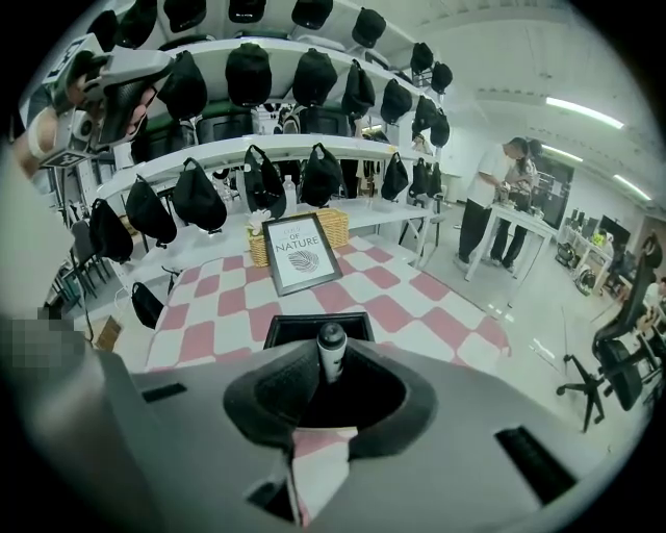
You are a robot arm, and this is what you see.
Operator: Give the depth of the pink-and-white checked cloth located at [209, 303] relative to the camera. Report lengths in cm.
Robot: about 29.5 cm
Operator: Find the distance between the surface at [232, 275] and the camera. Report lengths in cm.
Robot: about 38.4 cm
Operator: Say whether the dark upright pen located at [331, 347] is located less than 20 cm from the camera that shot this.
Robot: yes
